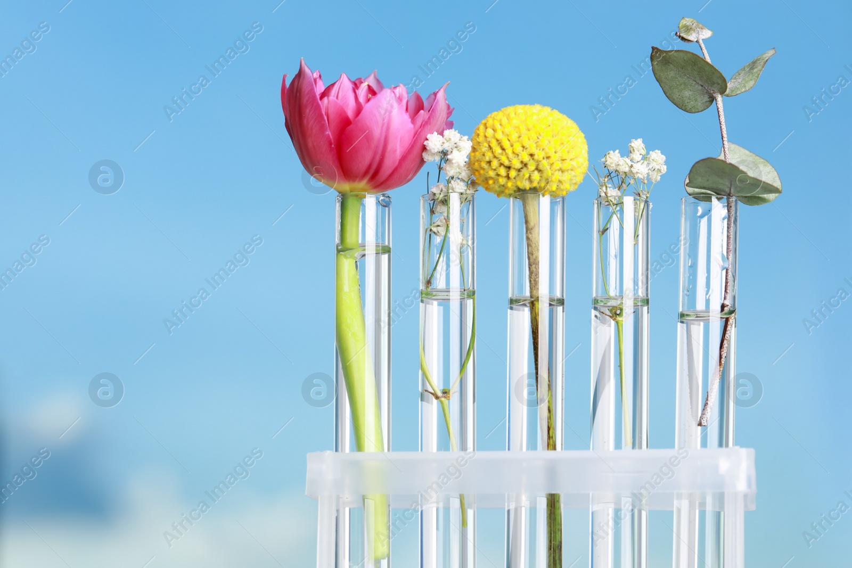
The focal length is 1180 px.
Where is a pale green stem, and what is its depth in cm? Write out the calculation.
Pixel: (358, 362)
Edges: (343, 196), (381, 559)
Apparent size = √((381 - 343)² + (559 - 196)²) = 365 px
True size ≈ 10.6 cm
Distance from the camera = focal length · true size / apparent size = 1180 · 10.6 / 365 = 34.3 cm
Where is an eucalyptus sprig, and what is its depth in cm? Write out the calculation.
Pixel: (732, 157)
Edges: (695, 21), (709, 420)
Apparent size = √((709 - 695)² + (420 - 21)²) = 399 px
True size ≈ 11.6 cm
Distance from the camera = focal length · true size / apparent size = 1180 · 11.6 / 399 = 34.3 cm
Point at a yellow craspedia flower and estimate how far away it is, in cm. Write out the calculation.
Pixel: (528, 151)
Edges: (471, 150), (588, 154)
Apparent size = √((588 - 471)² + (154 - 150)²) = 117 px
True size ≈ 3.3 cm
Distance from the camera = focal length · true size / apparent size = 1180 · 3.3 / 117 = 33.3 cm
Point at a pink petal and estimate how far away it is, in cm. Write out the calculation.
Pixel: (310, 126)
Edges: (302, 60), (330, 182)
Apparent size = √((330 - 302)² + (182 - 60)²) = 125 px
True size ≈ 3.6 cm
Distance from the camera = focal length · true size / apparent size = 1180 · 3.6 / 125 = 34.0 cm
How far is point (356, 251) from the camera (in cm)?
34.5
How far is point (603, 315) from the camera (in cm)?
34.7
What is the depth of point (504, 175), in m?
0.336
